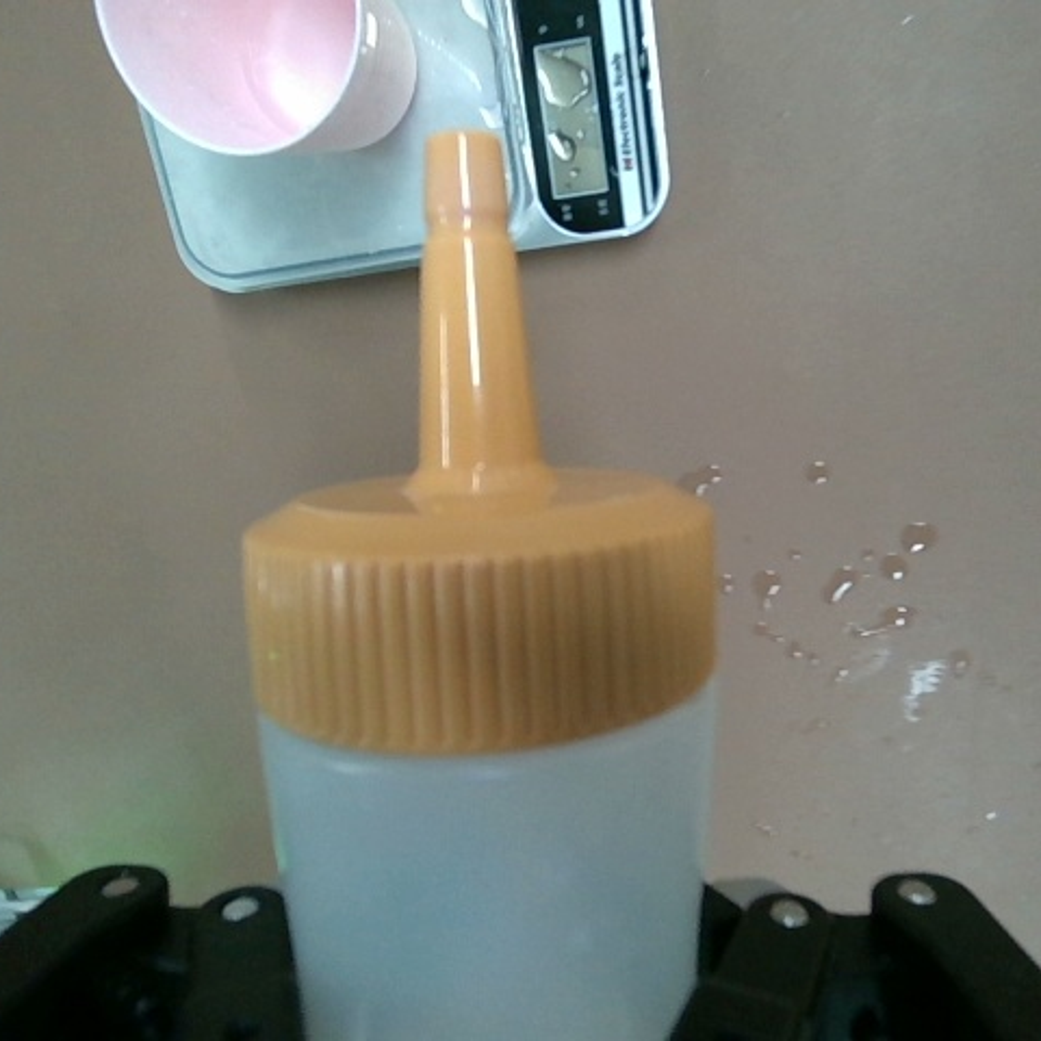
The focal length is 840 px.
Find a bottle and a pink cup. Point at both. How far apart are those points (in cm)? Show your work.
Bottle: at (484, 630), depth ≈ 7.1 cm
Pink cup: at (248, 76), depth ≈ 29.3 cm
Offset in the image plane ≈ 20.2 cm
Depth offset = 29.3 − 7.1 = 22.2 cm
Total distance = √(offset in the image plane² + depth offset²) = √(20.2² + 22.2²) = 30.0 cm
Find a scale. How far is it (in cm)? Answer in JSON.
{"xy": [551, 74], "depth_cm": 31.7}
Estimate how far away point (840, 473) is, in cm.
37.5
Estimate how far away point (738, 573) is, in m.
0.394
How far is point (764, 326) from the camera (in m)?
0.359
